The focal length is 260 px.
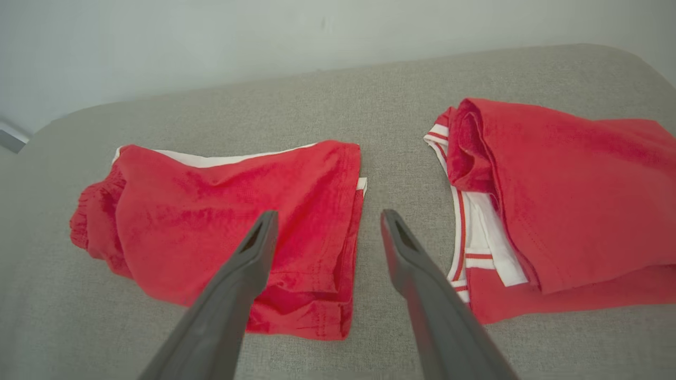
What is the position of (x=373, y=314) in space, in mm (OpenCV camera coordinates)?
(27, 96, 197)

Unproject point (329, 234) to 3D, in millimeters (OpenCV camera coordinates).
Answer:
(-6, 37, 212)

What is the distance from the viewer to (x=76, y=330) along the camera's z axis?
0.240 m

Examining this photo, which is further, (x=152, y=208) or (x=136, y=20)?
(x=136, y=20)

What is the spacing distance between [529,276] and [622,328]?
3.06 inches

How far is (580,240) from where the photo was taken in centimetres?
16.3

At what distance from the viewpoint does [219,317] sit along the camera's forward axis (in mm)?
62

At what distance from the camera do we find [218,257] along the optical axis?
21.1 cm

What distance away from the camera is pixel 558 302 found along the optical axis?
16.4 centimetres

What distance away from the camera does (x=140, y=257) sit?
22.0 centimetres

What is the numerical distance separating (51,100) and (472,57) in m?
0.987

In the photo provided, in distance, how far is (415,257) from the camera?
0.081 metres

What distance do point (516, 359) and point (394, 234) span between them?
159mm

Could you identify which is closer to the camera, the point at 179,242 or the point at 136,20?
the point at 179,242

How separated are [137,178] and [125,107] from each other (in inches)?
12.16

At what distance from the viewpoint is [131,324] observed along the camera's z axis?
0.230m

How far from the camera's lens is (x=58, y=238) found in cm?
29.9

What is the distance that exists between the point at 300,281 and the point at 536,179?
0.192 metres

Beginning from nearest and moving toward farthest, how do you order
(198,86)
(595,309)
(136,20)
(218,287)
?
1. (218,287)
2. (595,309)
3. (136,20)
4. (198,86)

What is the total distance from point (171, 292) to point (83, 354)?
130mm

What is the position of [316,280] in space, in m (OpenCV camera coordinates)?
(-0.015, 0.067, 0.188)

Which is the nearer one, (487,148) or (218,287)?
(218,287)

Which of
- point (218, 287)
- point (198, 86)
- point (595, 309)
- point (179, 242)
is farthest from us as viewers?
point (198, 86)
